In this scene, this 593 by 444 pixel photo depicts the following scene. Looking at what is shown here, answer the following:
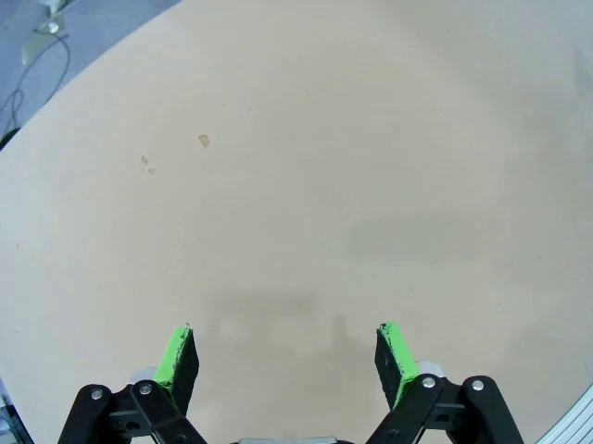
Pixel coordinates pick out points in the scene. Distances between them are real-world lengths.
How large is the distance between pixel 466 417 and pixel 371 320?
160 millimetres

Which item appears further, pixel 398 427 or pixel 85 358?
pixel 85 358

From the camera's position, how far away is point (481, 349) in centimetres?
23.5

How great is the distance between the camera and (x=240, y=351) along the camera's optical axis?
248mm

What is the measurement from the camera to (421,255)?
248 mm

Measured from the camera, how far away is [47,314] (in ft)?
0.860

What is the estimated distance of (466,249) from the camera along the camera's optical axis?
24.6 cm

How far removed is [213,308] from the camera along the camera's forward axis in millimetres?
254

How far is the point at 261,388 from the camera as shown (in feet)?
0.798

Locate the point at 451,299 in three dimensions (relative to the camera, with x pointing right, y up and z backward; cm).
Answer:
(11.6, -4.7, -24.2)

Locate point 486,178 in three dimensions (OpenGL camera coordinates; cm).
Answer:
(15.6, 5.3, -25.2)

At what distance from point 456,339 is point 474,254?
0.070m

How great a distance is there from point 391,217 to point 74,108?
1.141 ft

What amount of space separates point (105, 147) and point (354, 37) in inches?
10.37

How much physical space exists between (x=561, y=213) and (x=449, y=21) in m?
0.222

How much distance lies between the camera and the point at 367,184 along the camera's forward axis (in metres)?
0.258

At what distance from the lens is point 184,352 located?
0.116 m

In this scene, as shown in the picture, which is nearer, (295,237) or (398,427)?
(398,427)

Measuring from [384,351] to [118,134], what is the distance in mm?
302

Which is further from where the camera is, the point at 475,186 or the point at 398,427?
the point at 475,186

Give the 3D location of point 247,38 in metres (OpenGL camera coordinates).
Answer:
(-0.054, 0.198, -0.284)
